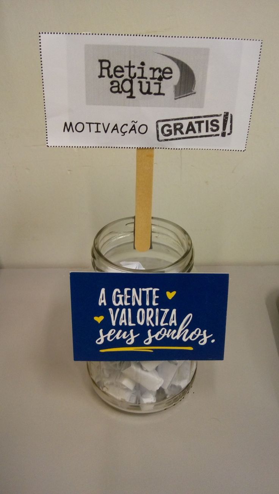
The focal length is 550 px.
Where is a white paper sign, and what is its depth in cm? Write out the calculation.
Position in the image: (148, 90)
Edge pixels: (44, 89), (253, 93)
Size in pixels = √((253 − 44)² + (93 − 89)²) = 209 px
Physical size ≈ 11.7 cm
Distance = focal length × physical size ÷ size in pixels = 550 × 11.7 ÷ 209 = 30.8 cm
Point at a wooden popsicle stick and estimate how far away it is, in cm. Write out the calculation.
Position in the image: (143, 199)
Edge pixels: (141, 251), (146, 148)
Size in pixels = √((146 − 141)² + (251 − 148)²) = 103 px
Physical size ≈ 6.2 cm
Distance = focal length × physical size ÷ size in pixels = 550 × 6.2 ÷ 103 = 33.1 cm
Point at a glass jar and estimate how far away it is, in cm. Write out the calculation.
Position in the image: (142, 374)
Edge pixels: (133, 218), (142, 412)
Size in pixels = √((142 − 133)² + (412 − 218)²) = 194 px
Physical size ≈ 12.7 cm
Distance = focal length × physical size ÷ size in pixels = 550 × 12.7 ÷ 194 = 36.0 cm
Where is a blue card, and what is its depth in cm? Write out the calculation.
Position in the image: (148, 317)
Edge pixels: (72, 317), (225, 317)
Size in pixels = 225 − 72 = 153 px
Physical size ≈ 9.2 cm
Distance = focal length × physical size ÷ size in pixels = 550 × 9.2 ÷ 153 = 33.1 cm
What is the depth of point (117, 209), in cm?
45.8
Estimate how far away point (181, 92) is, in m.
0.31
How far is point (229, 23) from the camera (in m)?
0.38
